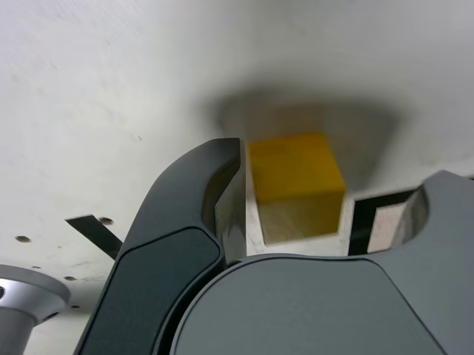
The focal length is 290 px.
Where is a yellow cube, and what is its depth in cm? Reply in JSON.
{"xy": [298, 181], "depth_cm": 12.2}
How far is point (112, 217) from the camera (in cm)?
18.9
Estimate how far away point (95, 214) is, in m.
0.185
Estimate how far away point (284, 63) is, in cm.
11.9
